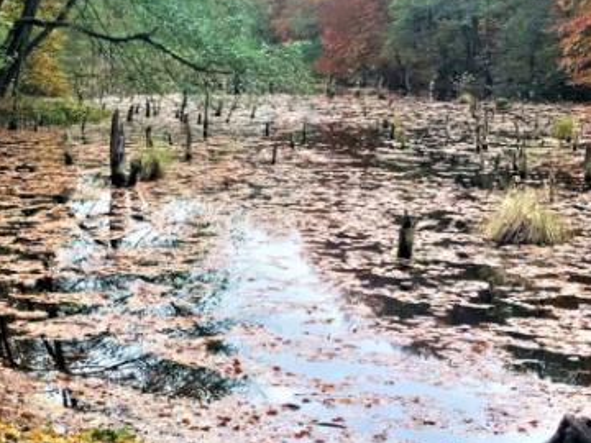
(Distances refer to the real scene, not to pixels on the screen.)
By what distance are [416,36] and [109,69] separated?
25712 millimetres

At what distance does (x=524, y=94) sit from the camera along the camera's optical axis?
41261mm

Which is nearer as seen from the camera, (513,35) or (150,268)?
(150,268)

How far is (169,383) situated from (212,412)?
0.67 metres

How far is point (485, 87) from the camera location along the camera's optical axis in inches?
1620

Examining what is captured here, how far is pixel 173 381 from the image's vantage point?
727cm

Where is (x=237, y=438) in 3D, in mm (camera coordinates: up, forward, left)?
(-1656, 6301, 459)

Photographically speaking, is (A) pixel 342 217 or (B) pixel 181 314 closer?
(B) pixel 181 314

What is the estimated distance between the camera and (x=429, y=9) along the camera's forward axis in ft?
143

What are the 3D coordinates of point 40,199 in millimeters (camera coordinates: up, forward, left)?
(404, 14526, 4681)

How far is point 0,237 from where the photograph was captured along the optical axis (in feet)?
38.0

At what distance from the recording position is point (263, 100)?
157 feet

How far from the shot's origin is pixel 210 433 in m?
6.35

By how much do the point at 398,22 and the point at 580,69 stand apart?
10687 mm

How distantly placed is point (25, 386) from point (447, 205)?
10.8m

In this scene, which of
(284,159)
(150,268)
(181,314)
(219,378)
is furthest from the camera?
(284,159)

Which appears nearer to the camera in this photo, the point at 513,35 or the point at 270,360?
the point at 270,360

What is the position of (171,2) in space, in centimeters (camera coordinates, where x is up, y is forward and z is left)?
(578, 2132, 328)

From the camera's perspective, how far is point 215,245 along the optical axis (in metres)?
12.2

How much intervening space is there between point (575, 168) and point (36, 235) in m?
13.8

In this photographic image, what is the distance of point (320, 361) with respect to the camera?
795 cm

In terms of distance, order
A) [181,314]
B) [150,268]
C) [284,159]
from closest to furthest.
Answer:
[181,314] → [150,268] → [284,159]

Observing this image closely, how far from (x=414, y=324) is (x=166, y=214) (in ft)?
20.5
